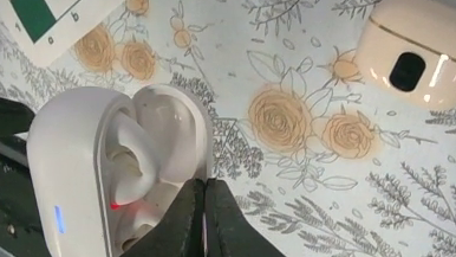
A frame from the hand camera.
### Length of the smooth white earbud located at (131, 154) in centimeters?
Roughly 2.2 cm.

### Could you check which is nearer to the camera, the beige charging case or the smooth white earbud located at (131, 154)?
The smooth white earbud is closer to the camera.

### From the smooth white earbud located at (131, 154), how far is the beige charging case located at (423, 49) in centimeters?
roughly 14.5 cm

### What gripper opening do I need for the smooth white earbud located at (131, 154) in centimeters?
Looks like 1.3 cm.

